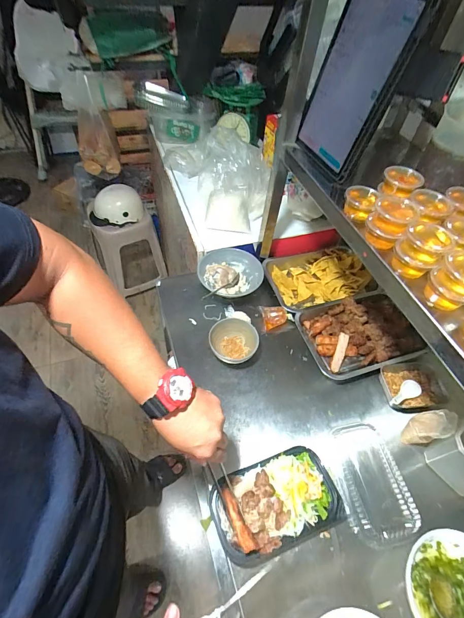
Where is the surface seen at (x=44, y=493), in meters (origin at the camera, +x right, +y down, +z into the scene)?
(-0.171, 0.168, 0.291)

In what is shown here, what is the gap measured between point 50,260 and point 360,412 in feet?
2.380

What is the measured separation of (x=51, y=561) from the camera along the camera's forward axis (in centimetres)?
27.9

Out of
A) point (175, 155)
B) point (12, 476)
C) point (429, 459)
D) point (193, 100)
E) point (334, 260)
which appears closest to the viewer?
point (12, 476)

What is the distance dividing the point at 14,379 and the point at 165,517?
128.2 cm

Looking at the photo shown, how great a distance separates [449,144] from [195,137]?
99.5cm

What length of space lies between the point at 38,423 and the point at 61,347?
4.651 feet

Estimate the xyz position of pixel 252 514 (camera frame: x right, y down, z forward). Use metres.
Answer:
(0.034, 0.350, 0.544)

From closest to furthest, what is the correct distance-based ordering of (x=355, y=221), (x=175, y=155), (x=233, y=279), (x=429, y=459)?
(x=355, y=221) < (x=429, y=459) < (x=233, y=279) < (x=175, y=155)

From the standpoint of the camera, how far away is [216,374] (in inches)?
30.40

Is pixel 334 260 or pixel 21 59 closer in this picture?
pixel 334 260

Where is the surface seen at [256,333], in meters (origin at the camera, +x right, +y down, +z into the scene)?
(0.058, 0.059, 0.771)

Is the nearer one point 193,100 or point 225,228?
point 225,228

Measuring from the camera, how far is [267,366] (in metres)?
0.779

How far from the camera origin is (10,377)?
28.9 centimetres

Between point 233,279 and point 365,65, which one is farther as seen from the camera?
point 233,279

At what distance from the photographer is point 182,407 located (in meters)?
0.428

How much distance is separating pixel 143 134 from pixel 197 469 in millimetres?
1833

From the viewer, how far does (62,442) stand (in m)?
0.323

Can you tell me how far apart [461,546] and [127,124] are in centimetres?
200.3

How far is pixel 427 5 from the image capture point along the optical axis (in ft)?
1.372

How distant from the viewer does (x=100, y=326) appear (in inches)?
15.83

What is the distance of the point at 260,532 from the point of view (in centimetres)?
53.3
